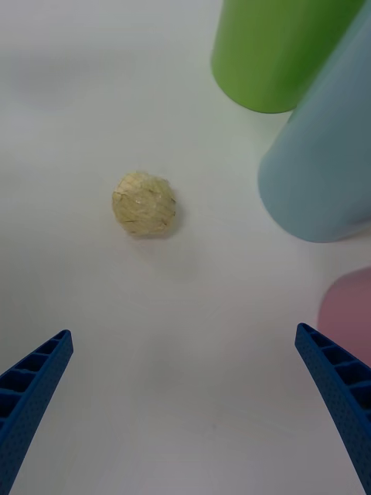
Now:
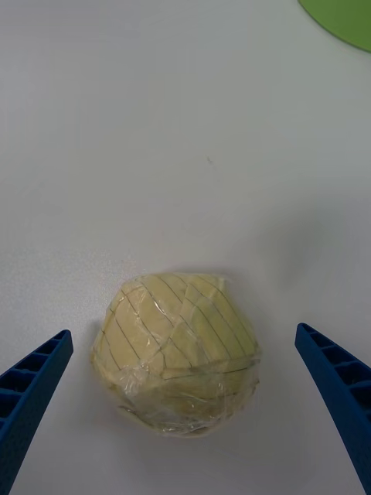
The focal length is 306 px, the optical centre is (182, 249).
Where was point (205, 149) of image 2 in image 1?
[167, 137]
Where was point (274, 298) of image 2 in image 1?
[190, 203]
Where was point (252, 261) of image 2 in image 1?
[182, 186]
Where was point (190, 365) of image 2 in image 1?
[149, 191]
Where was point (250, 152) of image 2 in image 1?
[187, 141]
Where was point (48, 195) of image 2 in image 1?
[92, 146]
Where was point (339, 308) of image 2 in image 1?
[219, 211]
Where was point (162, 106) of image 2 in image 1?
[149, 116]
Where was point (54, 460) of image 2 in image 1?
[82, 258]
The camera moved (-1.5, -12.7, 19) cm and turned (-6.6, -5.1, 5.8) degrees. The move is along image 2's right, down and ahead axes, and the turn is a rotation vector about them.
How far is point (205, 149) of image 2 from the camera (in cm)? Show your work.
Same point in image 1: (167, 137)
Lens distortion: small
Without the rotation = (167, 137) rotated by (6.6, 5.1, -5.8) degrees = (181, 96)
Parallax in y = 96 - 149 = -53 px
Pixels from centre = 96 - 249 = -153 px
Depth = (focal length * move down - pixels from centre * move ahead) / parallax = (306 * (-12.7) - (-153) * 19) / (-53) = (-3886.2 - (-2907)) / (-53) = -979.2 / (-53) = 18.5 cm
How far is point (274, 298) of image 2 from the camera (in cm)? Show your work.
Same point in image 1: (190, 203)
Lens distortion: small
Without the rotation = (190, 203) rotated by (6.6, 5.1, -5.8) degrees = (211, 164)
Parallax in y = 164 - 298 = -134 px
Pixels from centre = 164 - 249 = -85 px
Depth = (focal length * move down - pixels from centre * move ahead) / parallax = (306 * (-12.7) - (-85) * 19) / (-134) = (-3886.2 - (-1615)) / (-134) = -2271.2 / (-134) = 16.9 cm
